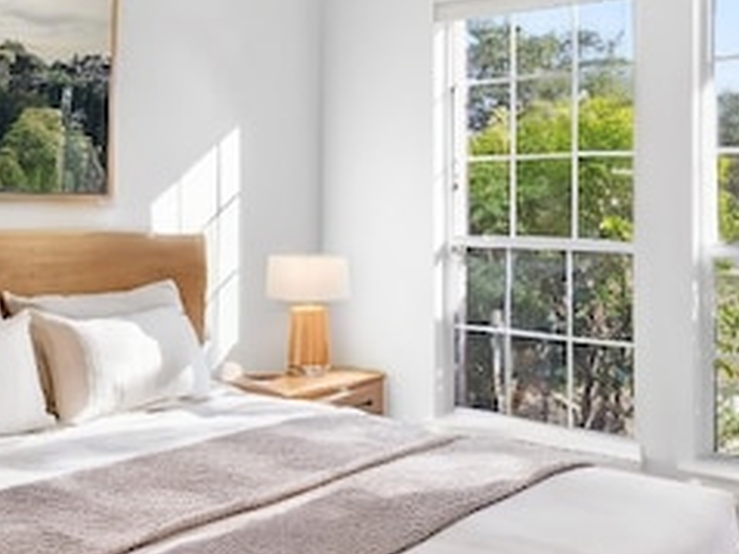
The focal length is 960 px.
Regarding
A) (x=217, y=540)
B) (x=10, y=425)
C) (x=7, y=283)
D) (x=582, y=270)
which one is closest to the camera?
(x=217, y=540)

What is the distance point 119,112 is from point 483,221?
63.2 inches

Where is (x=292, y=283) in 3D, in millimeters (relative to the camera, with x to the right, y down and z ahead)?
(-327, 18, 4026)

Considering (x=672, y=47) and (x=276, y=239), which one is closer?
(x=672, y=47)

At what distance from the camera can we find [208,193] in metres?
4.09

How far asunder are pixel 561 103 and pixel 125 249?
184 cm

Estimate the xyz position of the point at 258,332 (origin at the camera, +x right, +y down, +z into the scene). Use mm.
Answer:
(-506, 242, 4363)

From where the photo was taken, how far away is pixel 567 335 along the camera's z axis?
13.0 ft

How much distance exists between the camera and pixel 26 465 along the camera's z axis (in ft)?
8.20

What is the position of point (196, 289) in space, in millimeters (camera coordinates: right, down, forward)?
(-717, 43, 3962)

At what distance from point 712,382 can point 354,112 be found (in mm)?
1964

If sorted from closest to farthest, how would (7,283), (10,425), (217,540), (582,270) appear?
(217,540), (10,425), (7,283), (582,270)

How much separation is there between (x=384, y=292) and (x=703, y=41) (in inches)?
68.7

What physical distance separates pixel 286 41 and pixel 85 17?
43.5 inches

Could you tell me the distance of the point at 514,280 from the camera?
4.12 metres

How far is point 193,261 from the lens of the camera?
394cm

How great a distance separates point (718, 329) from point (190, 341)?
1910 mm

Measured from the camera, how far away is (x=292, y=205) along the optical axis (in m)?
4.47

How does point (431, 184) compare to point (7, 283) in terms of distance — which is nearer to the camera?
point (7, 283)

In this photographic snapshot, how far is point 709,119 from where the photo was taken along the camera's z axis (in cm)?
349

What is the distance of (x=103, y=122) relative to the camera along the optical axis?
363cm

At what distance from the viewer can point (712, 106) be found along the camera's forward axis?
348 centimetres
